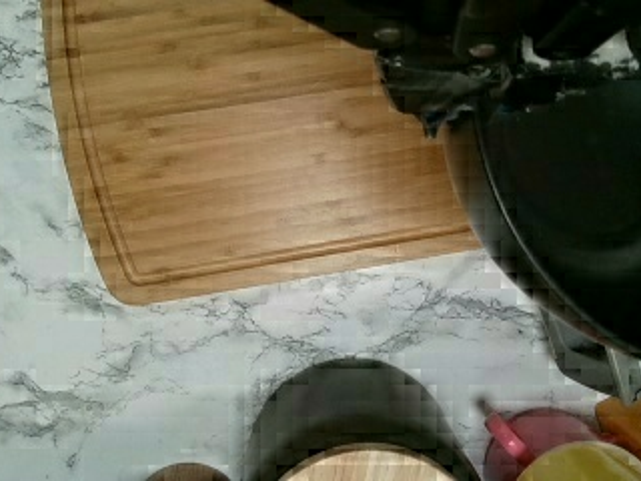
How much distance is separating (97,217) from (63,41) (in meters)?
0.129

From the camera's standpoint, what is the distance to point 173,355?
0.494 meters

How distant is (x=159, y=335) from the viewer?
1.614ft

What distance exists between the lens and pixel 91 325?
19.32 inches

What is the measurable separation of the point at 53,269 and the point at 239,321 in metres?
0.148

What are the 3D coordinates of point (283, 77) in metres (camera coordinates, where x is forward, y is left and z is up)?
(0.456, 0.027, 0.121)

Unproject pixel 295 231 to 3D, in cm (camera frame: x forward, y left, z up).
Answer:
(46.6, 1.9, 0.7)

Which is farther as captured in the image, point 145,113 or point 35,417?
point 35,417

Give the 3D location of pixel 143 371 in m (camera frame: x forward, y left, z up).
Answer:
(0.496, 0.140, -0.104)

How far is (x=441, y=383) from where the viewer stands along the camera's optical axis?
50.1 cm

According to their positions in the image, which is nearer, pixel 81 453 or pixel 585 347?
pixel 585 347

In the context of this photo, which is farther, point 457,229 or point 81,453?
point 81,453

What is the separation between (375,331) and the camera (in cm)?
49.4

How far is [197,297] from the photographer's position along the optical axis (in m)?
0.488

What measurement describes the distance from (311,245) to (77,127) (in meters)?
0.191

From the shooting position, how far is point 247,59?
455 millimetres

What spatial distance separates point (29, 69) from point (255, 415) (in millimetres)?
318

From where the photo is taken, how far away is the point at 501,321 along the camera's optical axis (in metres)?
0.495

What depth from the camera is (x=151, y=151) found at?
459mm

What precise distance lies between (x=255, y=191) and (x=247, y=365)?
14.1 cm

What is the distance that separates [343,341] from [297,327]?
3.9 centimetres
